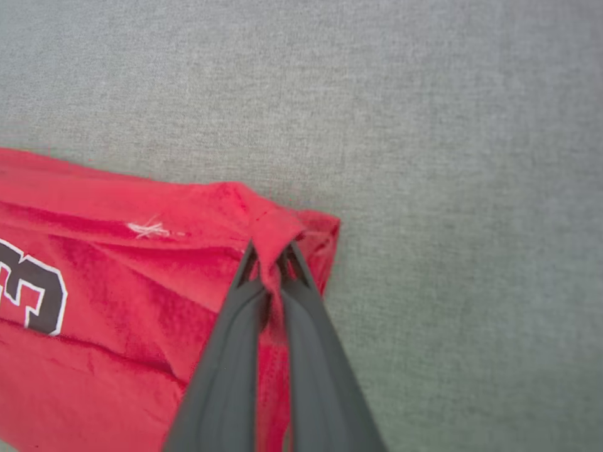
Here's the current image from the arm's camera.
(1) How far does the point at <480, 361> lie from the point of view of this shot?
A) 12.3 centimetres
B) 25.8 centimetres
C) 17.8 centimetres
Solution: A)
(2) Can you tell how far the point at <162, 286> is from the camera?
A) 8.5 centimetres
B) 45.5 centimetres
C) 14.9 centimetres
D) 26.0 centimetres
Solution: C)
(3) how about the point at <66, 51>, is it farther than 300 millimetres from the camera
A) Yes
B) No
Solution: B)
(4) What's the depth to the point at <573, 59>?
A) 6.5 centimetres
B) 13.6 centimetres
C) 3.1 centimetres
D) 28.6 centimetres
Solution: B)
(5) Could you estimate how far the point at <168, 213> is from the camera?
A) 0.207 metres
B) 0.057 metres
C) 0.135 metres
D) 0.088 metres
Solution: C)
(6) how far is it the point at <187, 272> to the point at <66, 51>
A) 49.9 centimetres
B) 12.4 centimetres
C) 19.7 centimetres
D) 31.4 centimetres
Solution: C)
